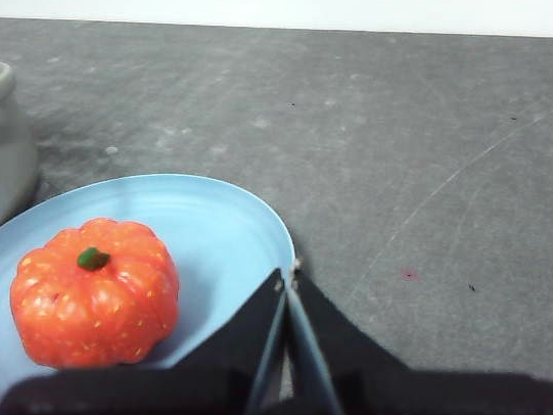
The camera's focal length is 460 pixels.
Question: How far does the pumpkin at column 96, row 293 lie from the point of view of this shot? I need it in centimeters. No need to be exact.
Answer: 21 centimeters

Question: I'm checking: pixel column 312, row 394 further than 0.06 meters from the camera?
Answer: yes

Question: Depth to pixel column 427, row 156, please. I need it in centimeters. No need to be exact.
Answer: 40 centimeters

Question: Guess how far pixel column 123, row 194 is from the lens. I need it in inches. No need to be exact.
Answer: 14 inches

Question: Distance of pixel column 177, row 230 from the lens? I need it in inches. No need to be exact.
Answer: 13 inches

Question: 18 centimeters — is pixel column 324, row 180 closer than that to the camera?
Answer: no

